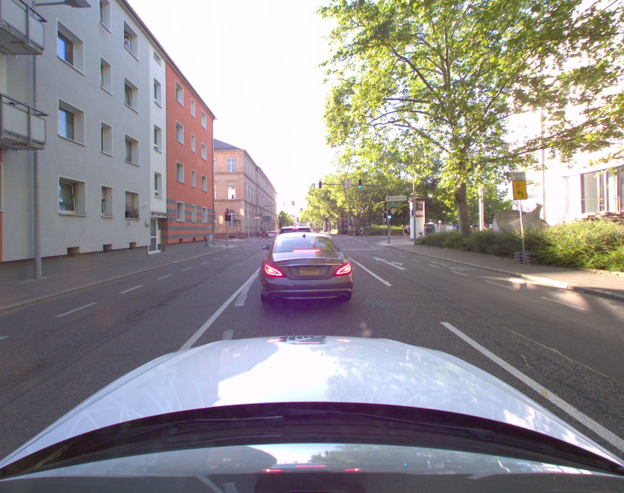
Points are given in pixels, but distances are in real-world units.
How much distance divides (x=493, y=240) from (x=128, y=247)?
1742 centimetres

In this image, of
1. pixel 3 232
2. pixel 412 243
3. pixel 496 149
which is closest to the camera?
pixel 3 232

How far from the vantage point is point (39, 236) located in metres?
8.72

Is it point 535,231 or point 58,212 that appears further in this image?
point 535,231

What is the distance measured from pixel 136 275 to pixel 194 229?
40.9 feet

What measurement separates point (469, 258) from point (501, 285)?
612 cm

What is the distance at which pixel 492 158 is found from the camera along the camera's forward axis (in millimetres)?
17229

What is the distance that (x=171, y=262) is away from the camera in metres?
13.9

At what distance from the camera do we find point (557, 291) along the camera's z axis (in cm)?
728

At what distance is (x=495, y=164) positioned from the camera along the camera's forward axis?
19.7 meters

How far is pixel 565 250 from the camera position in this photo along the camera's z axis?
997 centimetres

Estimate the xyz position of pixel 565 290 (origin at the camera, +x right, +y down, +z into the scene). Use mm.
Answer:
(6170, 1017, 7487)

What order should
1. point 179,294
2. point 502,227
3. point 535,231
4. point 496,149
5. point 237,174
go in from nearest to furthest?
point 179,294 < point 535,231 < point 502,227 < point 496,149 < point 237,174

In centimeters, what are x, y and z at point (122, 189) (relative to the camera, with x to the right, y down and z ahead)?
(-903, -268, 1316)

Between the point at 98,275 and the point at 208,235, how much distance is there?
621 inches

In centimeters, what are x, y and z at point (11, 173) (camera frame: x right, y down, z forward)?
(-885, -211, 795)

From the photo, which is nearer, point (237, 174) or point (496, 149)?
point (496, 149)

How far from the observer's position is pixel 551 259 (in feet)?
34.7

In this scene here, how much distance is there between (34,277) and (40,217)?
192cm

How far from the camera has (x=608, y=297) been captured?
6758 millimetres

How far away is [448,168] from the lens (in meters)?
16.5

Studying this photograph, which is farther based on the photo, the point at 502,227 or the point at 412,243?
the point at 412,243

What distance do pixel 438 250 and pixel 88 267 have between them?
692 inches
